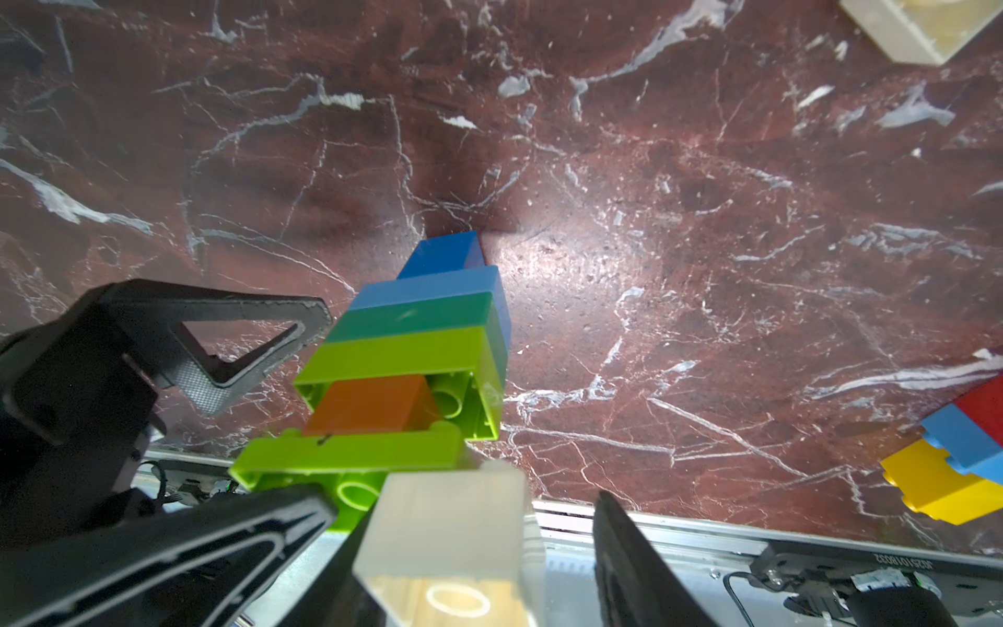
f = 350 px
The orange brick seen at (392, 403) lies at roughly 10.3 cm from the camera.
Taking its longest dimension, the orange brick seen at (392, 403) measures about 3.5 cm.
